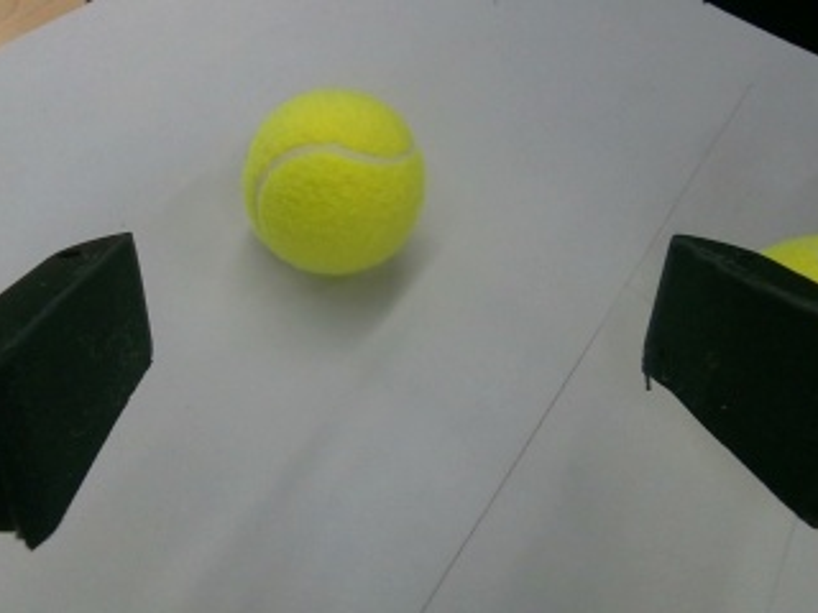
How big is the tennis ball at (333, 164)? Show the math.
Actual size ≈ 6.1 cm
Edges: (333, 90), (333, 274)
Apparent size = 274 - 90 = 184 px
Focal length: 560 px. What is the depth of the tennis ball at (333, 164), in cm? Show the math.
Depth = focal length * actual size / apparent size = 560 * 6.1 / 184 = 18.6 cm
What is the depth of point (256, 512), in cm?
17.9
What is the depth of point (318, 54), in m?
0.292
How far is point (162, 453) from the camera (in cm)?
18.4
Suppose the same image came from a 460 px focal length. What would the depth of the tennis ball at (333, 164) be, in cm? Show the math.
Depth = focal length * actual size / apparent size = 460 * 6.1 / 184 = 15.2 cm
